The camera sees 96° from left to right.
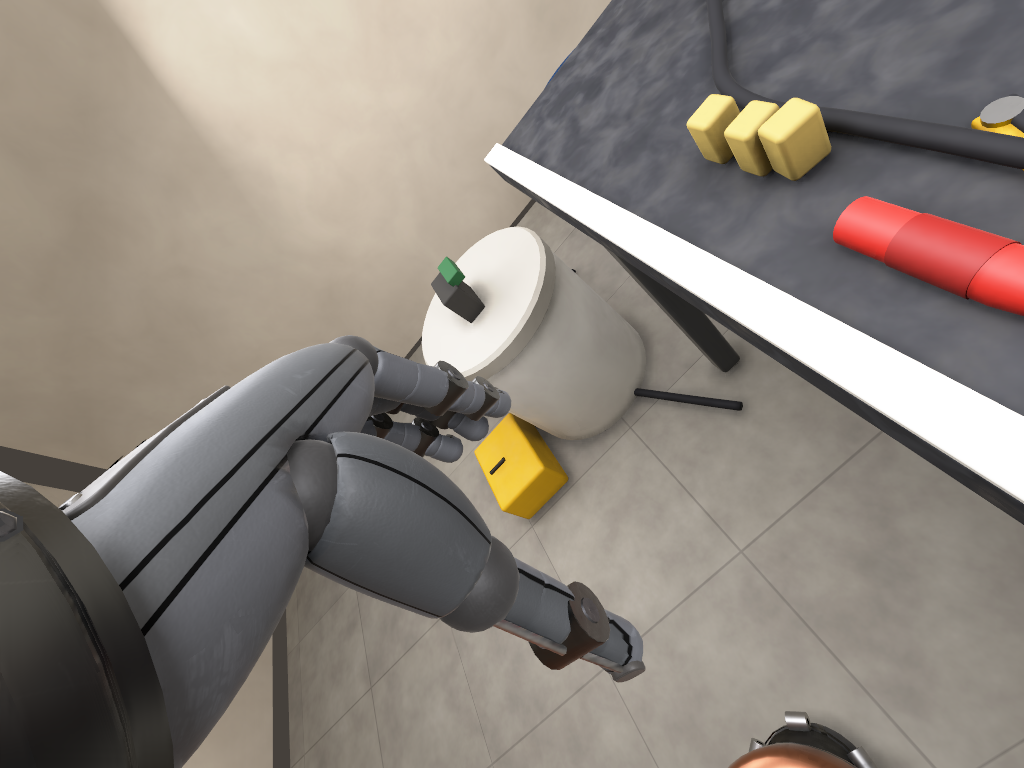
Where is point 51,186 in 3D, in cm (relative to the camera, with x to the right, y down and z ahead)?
(-159.0, -68.2, 160.7)

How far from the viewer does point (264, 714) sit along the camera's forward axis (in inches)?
80.13

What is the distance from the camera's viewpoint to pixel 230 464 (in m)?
0.07

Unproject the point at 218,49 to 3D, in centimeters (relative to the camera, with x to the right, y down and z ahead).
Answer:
(-99.1, -113.0, 157.3)

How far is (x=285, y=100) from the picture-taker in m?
1.72

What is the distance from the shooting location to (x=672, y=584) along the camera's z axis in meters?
1.15

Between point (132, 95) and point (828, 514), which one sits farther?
point (132, 95)

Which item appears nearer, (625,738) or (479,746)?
(625,738)

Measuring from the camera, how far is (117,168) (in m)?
1.65

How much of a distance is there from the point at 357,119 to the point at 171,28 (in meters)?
0.60

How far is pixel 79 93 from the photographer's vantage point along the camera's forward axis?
1507 millimetres

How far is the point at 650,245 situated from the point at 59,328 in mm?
2390

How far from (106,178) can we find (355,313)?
1.00 metres

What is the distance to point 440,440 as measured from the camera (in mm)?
183

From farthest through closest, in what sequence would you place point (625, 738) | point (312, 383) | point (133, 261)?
point (133, 261) > point (625, 738) > point (312, 383)

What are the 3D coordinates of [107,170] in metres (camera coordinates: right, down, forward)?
(-1.424, -0.752, 1.640)

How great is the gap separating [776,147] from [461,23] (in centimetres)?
190.9

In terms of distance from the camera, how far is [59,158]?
62.03 inches

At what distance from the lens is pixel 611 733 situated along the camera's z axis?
1.10 metres

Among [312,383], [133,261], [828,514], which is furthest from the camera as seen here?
[133,261]

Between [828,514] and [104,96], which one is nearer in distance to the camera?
[828,514]

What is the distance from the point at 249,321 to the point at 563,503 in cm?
164.6

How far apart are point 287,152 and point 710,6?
5.750 feet
